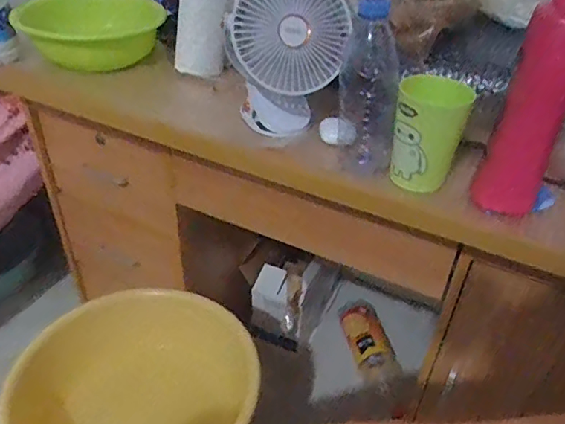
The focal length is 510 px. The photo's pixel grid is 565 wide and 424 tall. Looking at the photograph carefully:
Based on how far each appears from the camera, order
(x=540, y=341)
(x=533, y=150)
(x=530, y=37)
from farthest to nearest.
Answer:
(x=533, y=150) → (x=540, y=341) → (x=530, y=37)

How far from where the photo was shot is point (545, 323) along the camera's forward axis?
67.1cm

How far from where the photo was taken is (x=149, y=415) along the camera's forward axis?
2.989 feet

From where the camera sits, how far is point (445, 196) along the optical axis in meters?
0.594

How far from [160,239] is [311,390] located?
2.038ft

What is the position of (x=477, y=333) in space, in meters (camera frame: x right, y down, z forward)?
(0.288, 0.179, 0.736)

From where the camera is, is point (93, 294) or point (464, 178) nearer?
point (464, 178)

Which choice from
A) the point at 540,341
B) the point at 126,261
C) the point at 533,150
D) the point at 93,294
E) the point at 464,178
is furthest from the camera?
the point at 93,294

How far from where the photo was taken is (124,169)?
0.913 metres

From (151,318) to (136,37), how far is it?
0.470m

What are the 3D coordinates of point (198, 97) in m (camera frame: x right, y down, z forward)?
(-0.129, -0.175, 0.802)

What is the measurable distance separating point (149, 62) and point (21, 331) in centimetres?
147.9

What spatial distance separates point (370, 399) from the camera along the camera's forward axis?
1.249 meters

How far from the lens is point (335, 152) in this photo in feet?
2.180

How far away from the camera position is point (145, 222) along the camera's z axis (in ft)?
3.161

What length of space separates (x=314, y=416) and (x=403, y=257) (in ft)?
2.483

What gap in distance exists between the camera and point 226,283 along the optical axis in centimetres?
121.2

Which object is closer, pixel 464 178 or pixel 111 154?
pixel 464 178

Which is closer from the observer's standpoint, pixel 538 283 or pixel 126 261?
pixel 538 283

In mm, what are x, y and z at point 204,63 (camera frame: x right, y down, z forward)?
(-125, -237, 839)

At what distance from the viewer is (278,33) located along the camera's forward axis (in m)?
0.630

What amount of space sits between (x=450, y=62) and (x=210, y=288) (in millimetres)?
755

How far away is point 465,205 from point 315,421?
0.929 m
